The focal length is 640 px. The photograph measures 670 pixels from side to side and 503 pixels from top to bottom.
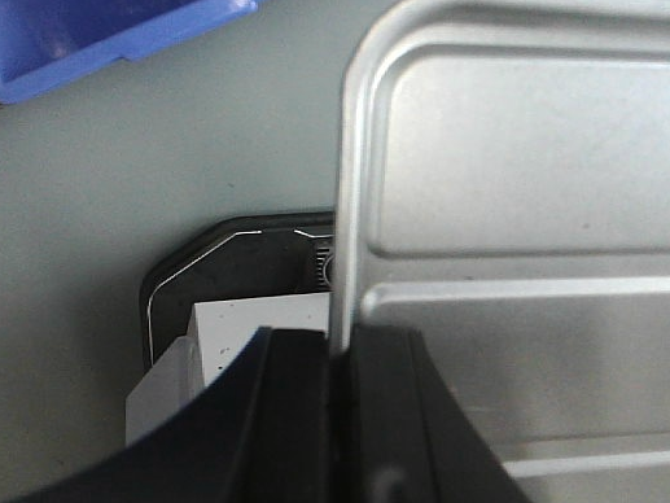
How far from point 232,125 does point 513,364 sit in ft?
2.599

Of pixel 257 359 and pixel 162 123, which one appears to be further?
pixel 162 123

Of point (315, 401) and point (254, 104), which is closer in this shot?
point (315, 401)

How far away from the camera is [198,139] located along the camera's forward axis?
2.906ft

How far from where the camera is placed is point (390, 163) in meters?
0.121

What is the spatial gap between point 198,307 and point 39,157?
0.307 m

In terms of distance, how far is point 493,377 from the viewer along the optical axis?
0.487 ft

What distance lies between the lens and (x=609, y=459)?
0.168 m

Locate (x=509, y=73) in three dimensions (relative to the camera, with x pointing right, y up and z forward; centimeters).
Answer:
(3.3, 3.4, 12.1)

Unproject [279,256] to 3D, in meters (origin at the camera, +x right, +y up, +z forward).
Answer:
(-0.088, -0.007, 1.012)

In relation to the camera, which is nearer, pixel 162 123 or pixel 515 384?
pixel 515 384

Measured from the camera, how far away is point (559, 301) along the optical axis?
0.429 feet

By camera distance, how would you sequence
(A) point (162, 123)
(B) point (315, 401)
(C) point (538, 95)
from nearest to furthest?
(B) point (315, 401) < (C) point (538, 95) < (A) point (162, 123)

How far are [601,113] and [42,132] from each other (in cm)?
89.0

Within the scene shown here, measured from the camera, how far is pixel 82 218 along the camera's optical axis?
35.69 inches

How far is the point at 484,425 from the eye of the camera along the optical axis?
16.1 centimetres

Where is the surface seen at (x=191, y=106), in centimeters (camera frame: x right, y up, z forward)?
(-19.8, 19.9, 87.5)

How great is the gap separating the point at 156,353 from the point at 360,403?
923mm

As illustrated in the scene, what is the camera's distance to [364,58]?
0.384 ft

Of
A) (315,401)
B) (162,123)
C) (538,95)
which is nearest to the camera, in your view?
(315,401)

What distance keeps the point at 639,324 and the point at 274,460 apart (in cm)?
9.1

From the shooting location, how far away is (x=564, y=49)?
0.122 metres

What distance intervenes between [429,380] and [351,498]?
2.7 cm
